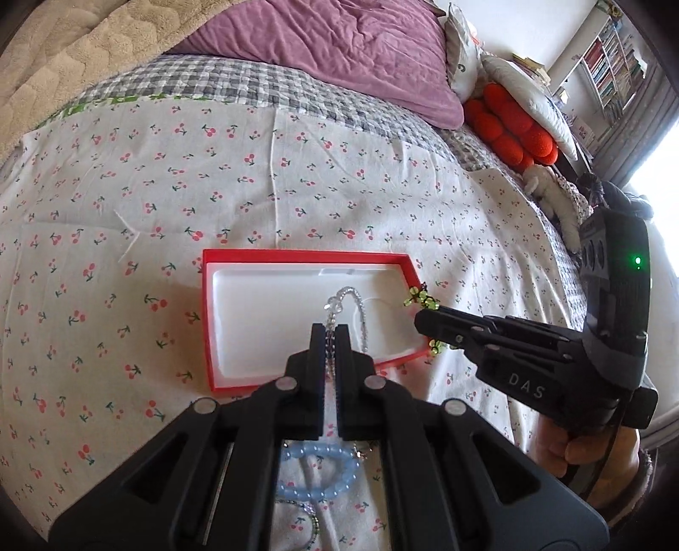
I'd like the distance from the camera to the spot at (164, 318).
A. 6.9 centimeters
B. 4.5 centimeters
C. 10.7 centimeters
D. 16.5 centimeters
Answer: D. 16.5 centimeters
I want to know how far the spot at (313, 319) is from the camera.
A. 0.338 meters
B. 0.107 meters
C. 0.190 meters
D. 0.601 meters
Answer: C. 0.190 meters
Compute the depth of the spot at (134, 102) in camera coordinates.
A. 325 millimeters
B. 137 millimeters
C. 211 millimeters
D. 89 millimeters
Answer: C. 211 millimeters
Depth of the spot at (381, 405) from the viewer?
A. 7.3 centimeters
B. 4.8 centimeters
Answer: A. 7.3 centimeters
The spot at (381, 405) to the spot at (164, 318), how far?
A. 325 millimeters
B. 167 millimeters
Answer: B. 167 millimeters
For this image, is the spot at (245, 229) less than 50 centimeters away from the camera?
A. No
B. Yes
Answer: B. Yes
